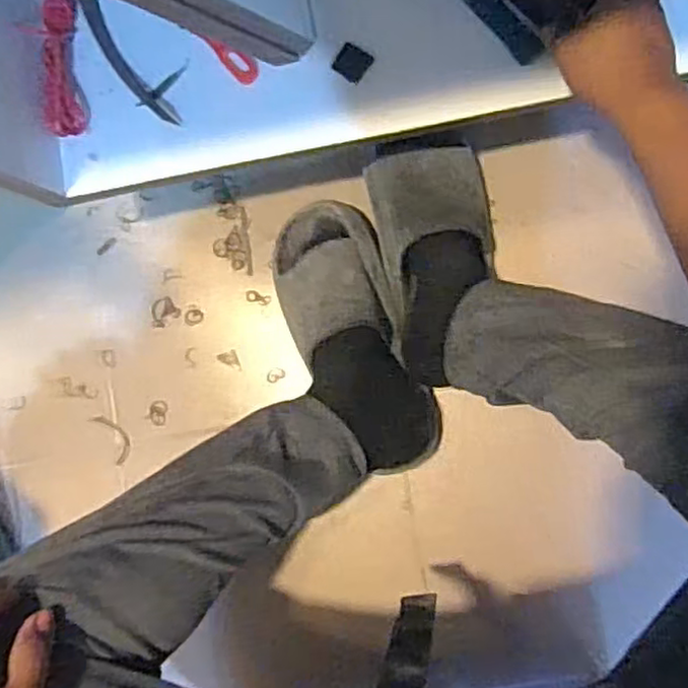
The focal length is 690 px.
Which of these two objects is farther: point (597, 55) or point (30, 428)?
point (30, 428)

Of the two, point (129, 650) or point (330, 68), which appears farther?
point (330, 68)

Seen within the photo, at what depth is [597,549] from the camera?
70.4cm

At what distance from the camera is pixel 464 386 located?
63.5 cm

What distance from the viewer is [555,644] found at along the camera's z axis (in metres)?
0.713

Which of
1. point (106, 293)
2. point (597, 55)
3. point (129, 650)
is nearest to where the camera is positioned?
point (597, 55)

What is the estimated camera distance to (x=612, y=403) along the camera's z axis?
529 mm

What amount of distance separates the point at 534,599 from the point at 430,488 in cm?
15.5

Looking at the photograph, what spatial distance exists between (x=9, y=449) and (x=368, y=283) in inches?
17.57

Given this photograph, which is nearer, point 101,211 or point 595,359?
point 595,359

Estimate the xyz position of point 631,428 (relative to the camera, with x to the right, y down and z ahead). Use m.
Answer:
(0.222, 0.065, 0.520)

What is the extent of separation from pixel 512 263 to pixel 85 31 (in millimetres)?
469

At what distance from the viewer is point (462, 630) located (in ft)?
2.397

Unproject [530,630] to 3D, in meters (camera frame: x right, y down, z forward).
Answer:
(0.194, 0.294, 0.722)

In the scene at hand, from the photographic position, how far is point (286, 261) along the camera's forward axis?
0.719m

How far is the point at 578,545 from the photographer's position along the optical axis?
27.97 inches

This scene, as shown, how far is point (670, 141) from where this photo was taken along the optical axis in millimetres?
390

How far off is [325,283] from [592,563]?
39.6cm

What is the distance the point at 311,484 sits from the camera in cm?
60.5

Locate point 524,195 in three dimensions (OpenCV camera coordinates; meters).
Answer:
(0.196, -0.161, 0.720)

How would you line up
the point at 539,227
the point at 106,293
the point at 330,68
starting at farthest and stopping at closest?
the point at 106,293 > the point at 539,227 > the point at 330,68

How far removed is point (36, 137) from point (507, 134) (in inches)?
17.91

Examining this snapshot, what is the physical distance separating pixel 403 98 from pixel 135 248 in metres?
0.365
